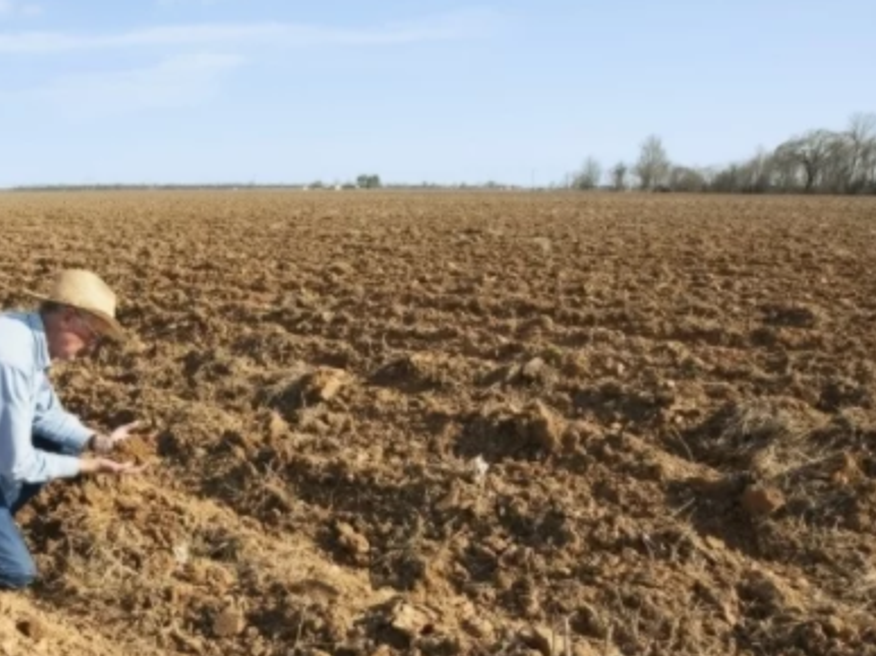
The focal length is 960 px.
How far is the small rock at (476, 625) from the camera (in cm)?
380.9
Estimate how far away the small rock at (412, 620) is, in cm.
374.1
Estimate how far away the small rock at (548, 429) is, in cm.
522.7
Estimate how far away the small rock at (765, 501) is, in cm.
447.3
